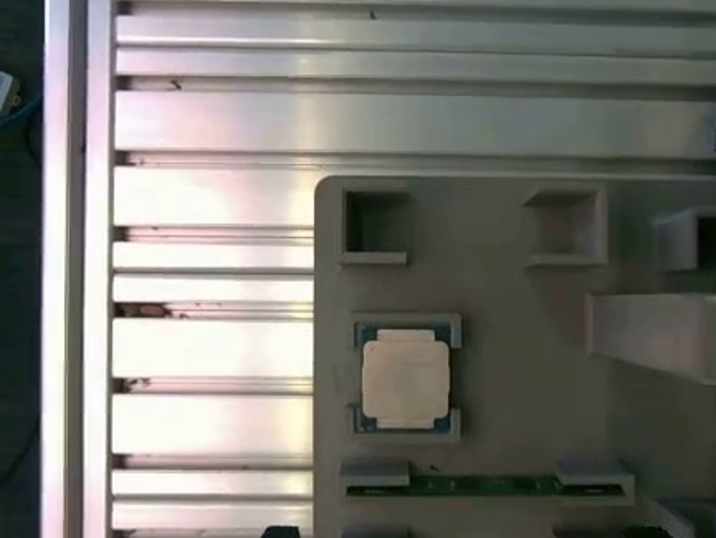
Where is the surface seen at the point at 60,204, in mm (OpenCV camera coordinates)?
(-152, -33, 352)

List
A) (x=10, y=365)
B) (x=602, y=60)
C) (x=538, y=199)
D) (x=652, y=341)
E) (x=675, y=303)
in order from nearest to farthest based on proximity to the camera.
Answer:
(x=675, y=303)
(x=652, y=341)
(x=538, y=199)
(x=602, y=60)
(x=10, y=365)

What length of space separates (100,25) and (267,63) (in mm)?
88

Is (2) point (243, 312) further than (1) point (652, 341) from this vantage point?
Yes

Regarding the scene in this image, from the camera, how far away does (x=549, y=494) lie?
0.310 metres

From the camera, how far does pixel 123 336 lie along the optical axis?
349 millimetres

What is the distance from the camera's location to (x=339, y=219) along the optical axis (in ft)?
0.986

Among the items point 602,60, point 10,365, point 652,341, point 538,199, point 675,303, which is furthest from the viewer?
point 10,365

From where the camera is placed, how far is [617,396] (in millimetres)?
326

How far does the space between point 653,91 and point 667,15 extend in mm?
41

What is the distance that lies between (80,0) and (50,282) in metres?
0.147

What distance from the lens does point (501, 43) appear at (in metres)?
0.342

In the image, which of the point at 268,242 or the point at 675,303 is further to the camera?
the point at 268,242

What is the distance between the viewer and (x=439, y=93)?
345mm

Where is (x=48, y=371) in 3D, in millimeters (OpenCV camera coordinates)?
(-158, 53, 349)

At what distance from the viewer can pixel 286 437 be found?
34.2 cm

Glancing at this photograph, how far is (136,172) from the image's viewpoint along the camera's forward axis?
352 mm

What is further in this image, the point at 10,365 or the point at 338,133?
the point at 10,365

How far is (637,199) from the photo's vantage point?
12.95 inches

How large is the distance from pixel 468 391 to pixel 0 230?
3.523ft

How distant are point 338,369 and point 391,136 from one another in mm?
124

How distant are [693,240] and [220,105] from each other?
244mm

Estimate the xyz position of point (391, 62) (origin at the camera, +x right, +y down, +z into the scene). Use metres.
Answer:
(0.018, -0.108, 0.346)
